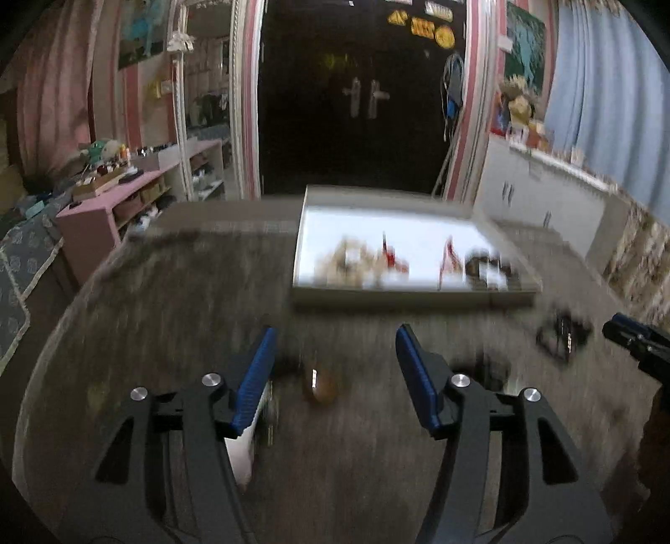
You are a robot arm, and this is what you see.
How far is it from the spot at <515, 193> over to the spot at <333, 428>?
A: 3314 mm B: 1554 mm

B

How far do you reckon the spot at <307, 234> is from the spot at <470, 304>?
A: 245 mm B: 1131 mm C: 114 mm D: 526 mm

A

Looking at this photo, is the spot at <128, 345> or the spot at <333, 428> farther from where the picture was taken?
A: the spot at <333, 428> B: the spot at <128, 345>

B

Does the spot at <470, 304> appear deeper in the image than the spot at <515, 193>?
A: No B: Yes

A

Which object lies further away from the lens, the spot at <307, 234> or the spot at <233, 295>?
A: the spot at <233, 295> B: the spot at <307, 234>

B

Length of the straight line joining the spot at <206, 172> and the spot at <233, 295>?
A: 4552 mm B: 950 mm C: 9965 mm D: 2080 mm

D

Camera-to-spot at <206, 172> range?
A: 18506 mm B: 1900 mm C: 8665 mm D: 4057 mm

B

